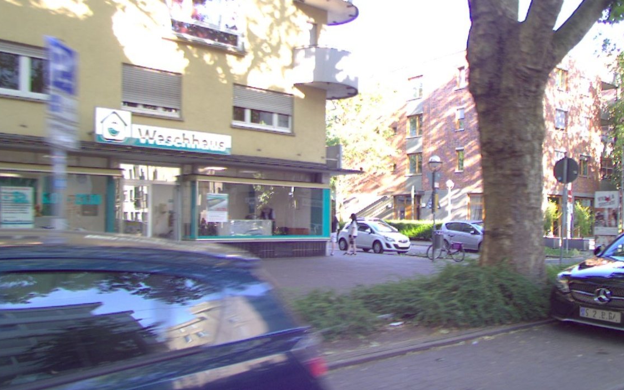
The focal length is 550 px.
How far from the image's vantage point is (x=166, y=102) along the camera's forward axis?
1653 cm

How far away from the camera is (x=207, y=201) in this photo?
16851mm

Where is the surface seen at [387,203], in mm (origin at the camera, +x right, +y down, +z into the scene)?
(6422, 677, 46754)

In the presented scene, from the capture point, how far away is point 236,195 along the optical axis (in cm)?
2324

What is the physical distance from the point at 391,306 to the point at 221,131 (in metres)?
11.0

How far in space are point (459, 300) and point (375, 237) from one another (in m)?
17.3

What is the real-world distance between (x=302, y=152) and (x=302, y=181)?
1.04 m

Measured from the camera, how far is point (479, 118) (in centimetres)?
846

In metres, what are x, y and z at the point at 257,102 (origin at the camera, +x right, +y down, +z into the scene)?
(-1.78, -2.91, 18.41)

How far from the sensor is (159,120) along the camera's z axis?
16273 mm

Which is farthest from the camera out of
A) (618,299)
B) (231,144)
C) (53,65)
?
(231,144)

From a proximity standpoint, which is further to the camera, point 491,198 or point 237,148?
point 237,148

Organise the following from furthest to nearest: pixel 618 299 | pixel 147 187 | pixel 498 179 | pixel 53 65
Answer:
1. pixel 147 187
2. pixel 498 179
3. pixel 618 299
4. pixel 53 65

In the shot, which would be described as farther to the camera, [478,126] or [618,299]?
[478,126]

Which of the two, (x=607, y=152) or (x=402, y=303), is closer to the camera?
(x=402, y=303)

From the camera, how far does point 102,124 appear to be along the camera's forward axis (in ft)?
47.3

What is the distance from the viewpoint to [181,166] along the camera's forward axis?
64.4 feet

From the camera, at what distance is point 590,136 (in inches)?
1697

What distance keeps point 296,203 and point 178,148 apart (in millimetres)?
6248

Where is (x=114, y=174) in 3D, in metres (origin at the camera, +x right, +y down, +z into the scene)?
(-5.45, -0.54, 15.48)

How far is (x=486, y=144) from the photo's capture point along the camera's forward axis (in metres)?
8.33

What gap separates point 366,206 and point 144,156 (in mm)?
34550

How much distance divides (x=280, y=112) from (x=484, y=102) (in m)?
11.8
